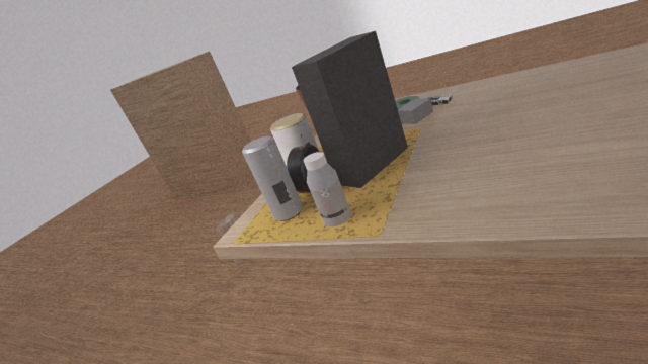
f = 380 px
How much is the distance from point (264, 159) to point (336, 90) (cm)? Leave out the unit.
15.0

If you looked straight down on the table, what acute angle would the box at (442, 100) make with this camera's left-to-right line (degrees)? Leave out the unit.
34

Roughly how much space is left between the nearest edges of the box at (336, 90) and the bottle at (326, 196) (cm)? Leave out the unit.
5.9

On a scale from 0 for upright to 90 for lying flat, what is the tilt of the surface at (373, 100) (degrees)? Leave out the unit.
0

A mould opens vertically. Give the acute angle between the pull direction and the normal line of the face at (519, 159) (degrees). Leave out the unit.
0

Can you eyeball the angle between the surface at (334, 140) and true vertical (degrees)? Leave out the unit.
0

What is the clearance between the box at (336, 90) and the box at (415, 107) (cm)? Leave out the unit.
10.4

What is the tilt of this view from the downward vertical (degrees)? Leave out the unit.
66

